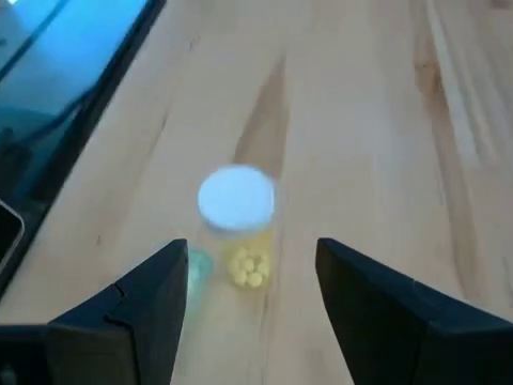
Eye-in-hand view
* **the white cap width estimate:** 0.03 m
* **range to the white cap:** 0.12 m
